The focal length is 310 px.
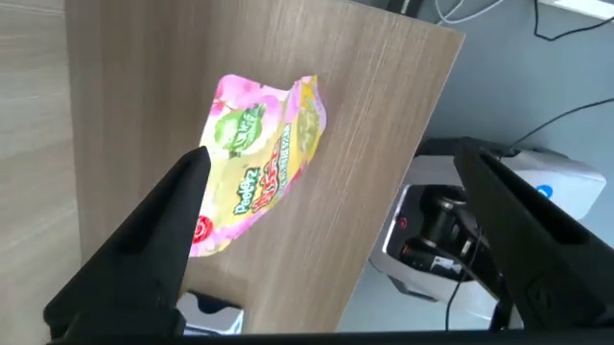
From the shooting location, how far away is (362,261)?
440 mm

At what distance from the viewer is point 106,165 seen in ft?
1.530

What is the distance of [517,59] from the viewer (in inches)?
39.05

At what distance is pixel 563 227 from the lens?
81 millimetres

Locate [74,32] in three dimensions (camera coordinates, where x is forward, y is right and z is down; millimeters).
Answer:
(401, -300, -181)

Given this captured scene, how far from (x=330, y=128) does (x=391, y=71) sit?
96 millimetres

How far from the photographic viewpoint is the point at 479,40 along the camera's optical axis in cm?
100.3

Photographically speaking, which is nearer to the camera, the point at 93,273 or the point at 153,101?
the point at 93,273

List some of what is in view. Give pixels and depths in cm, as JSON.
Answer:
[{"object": "pouch", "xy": [255, 172], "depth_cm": 25.7}]

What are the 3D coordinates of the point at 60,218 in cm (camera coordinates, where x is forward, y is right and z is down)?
(46.6, -36.8, 7.1)

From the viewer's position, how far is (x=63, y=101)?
0.405 metres

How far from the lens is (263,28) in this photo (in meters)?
0.358

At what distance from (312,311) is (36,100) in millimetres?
464

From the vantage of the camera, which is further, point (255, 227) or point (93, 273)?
point (255, 227)

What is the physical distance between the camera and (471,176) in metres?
0.114

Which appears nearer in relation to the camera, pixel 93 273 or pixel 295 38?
pixel 93 273

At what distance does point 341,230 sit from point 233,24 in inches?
11.47

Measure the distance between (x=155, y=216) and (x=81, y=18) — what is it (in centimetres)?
44.1
